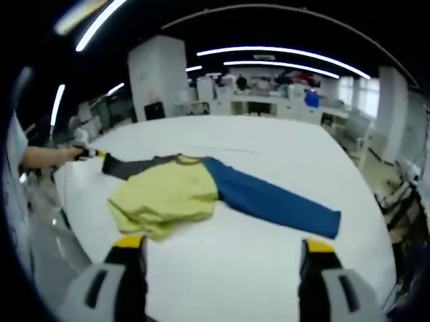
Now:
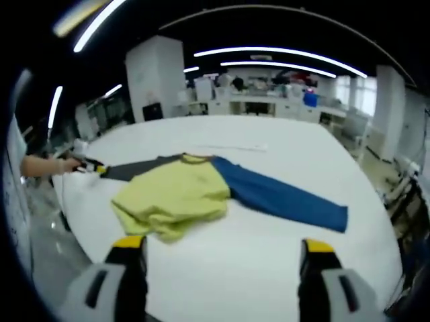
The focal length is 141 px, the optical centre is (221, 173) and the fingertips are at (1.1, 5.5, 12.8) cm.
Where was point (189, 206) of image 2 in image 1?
[177, 207]
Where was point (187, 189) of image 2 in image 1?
[178, 190]
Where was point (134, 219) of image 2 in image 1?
[126, 218]
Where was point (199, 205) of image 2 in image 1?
[187, 206]
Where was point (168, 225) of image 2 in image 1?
[157, 224]
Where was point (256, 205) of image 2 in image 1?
[244, 208]
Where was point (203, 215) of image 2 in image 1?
[189, 216]
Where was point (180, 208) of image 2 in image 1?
[169, 208]
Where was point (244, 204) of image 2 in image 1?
[230, 207]
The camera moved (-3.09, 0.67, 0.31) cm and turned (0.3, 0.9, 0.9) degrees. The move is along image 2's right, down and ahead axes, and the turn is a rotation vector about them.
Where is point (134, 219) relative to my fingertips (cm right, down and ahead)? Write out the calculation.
Same point in image 1: (126, 218)
Lens distortion: too large to triangulate
Depth by eye: about 27.1 cm
Right of the camera: about -20.4 cm
Down from the camera: about 10.7 cm
Offset = (right, down, depth) - fingertips = (-20.4, 10.7, 27.1) - (1.1, 5.5, 12.8) = (-21.5, 5.2, 14.3) cm
Between the fingers? no
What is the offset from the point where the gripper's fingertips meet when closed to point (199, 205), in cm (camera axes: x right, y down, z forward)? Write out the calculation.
Same point in image 1: (187, 206)
Lens distortion: too large to triangulate
Depth by eye: about 29.4 cm
Right of the camera = (x - centre x) * depth / focal length = (199 - 221) * 29.4 / 141 = -4.6 cm
Down from the camera = (y - centre y) * depth / focal length = (205 - 173) * 29.4 / 141 = 6.7 cm
Offset = (right, down, depth) - fingertips = (-4.6, 6.7, 29.4) - (1.1, 5.5, 12.8) = (-5.7, 1.2, 16.6) cm
Between the fingers? no
